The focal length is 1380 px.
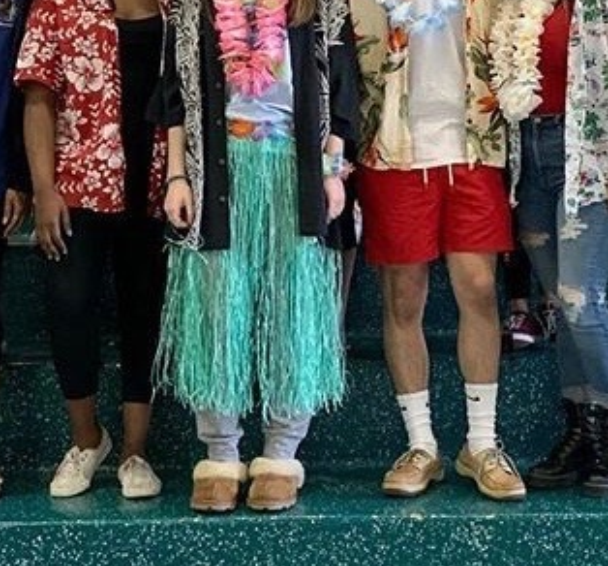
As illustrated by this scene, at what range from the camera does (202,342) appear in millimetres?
2925

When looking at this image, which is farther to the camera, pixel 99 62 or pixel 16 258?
pixel 16 258

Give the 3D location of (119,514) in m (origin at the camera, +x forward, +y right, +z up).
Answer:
(2.90, -0.37, -0.46)

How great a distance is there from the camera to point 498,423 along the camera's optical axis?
3.25 meters

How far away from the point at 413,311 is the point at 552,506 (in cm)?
50

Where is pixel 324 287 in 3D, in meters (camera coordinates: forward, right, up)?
(2.95, 0.04, -0.01)

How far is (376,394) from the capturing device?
3256 millimetres

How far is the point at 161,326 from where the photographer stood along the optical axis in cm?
300

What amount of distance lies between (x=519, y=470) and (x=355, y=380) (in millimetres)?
429

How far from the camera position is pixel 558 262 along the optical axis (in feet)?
9.67

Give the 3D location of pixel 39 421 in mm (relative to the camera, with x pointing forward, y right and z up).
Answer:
(3275, -606, -313)

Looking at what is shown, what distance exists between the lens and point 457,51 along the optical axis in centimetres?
299

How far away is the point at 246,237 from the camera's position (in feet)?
9.61

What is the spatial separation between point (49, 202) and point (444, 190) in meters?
0.84

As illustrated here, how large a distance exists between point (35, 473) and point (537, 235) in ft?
4.13

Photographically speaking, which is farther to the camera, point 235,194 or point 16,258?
point 16,258

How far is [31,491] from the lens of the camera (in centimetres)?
311

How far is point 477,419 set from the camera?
3.03 meters

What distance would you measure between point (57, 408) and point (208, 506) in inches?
21.7

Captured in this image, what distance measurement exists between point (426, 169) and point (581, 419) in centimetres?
64
